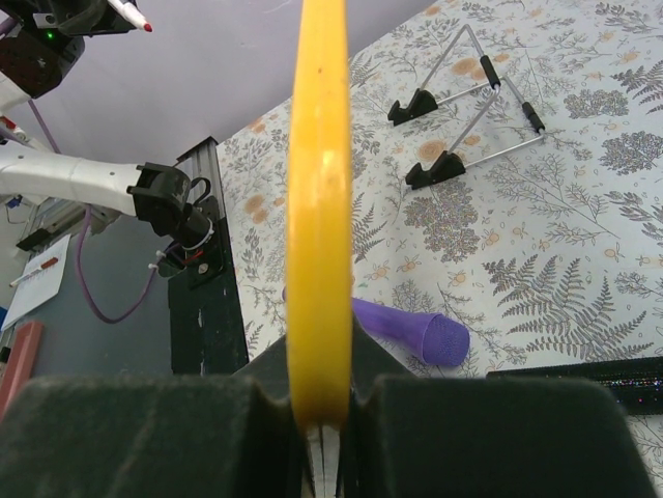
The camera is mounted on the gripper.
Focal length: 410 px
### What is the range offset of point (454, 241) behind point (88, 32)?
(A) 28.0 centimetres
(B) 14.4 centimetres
B

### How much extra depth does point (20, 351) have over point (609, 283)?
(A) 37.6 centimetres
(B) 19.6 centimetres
A

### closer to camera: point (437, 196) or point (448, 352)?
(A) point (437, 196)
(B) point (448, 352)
B

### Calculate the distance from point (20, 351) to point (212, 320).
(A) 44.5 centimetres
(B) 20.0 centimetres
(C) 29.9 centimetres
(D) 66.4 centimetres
A

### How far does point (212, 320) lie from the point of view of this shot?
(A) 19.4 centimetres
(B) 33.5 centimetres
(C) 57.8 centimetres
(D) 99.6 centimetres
C

